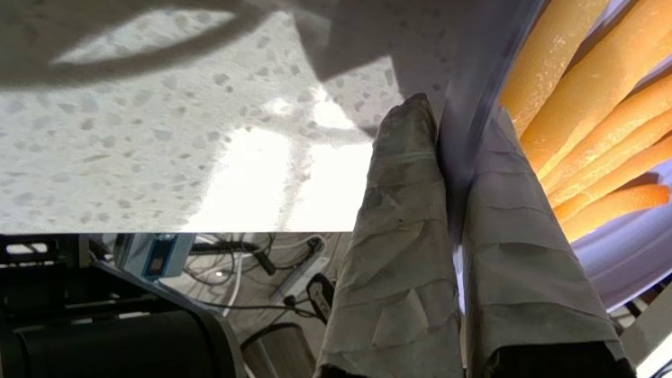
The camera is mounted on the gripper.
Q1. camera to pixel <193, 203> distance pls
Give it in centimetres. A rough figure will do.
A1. About 17 centimetres.

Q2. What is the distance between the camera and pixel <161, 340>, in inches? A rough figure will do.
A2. About 18 inches.

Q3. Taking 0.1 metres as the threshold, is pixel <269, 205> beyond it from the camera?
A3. Yep.

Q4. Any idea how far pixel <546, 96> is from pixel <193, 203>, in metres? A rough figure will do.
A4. About 0.10 metres.

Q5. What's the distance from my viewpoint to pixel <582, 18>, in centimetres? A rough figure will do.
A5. About 12 centimetres.

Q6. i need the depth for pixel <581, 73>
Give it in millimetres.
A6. About 138 millimetres.

